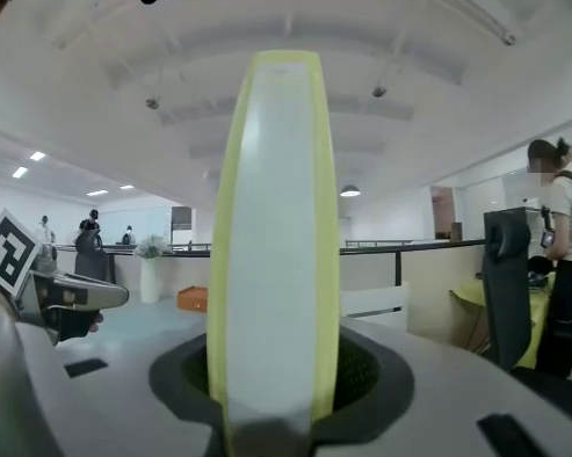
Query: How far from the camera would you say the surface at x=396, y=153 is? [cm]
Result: The surface at x=396, y=153 is at a depth of 363cm.
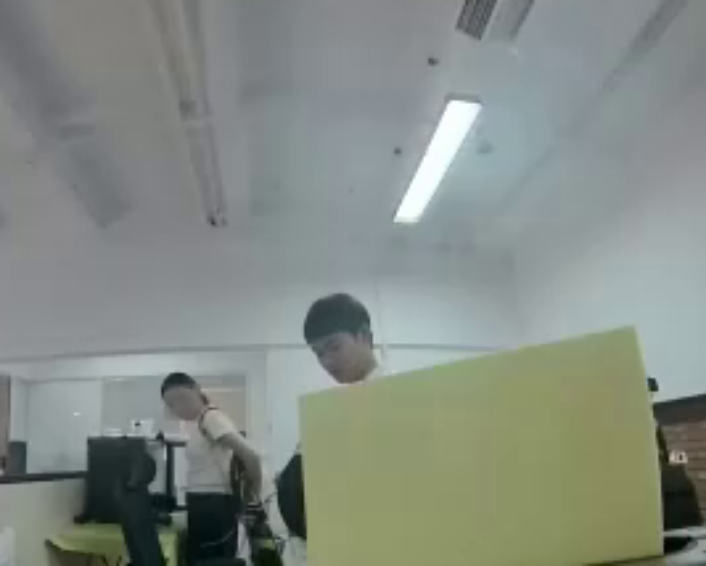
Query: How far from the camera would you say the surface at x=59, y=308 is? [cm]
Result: The surface at x=59, y=308 is at a depth of 319cm.
